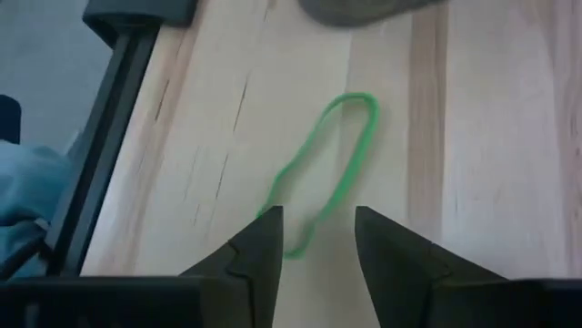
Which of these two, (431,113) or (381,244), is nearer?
(381,244)

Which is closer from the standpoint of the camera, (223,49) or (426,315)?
(426,315)

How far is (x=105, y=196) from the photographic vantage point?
12.7cm

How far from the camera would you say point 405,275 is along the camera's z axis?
6.9 cm

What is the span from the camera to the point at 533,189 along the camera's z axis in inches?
4.40

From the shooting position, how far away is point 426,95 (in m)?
0.13

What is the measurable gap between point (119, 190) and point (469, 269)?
13.1 cm

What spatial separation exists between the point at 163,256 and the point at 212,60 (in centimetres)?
9.1

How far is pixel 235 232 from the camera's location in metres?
0.12

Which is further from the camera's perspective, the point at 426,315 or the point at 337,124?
the point at 337,124

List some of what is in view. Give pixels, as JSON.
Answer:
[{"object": "light green band", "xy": [329, 173]}]

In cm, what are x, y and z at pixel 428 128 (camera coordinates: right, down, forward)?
(5.7, -1.6, 12.2)

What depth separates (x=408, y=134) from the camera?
122 millimetres

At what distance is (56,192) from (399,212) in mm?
150

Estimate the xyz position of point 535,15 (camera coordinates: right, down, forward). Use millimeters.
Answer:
(109, -67, 131)

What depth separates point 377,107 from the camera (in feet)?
0.41

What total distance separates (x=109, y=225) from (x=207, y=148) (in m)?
0.05

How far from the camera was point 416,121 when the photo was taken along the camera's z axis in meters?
0.12
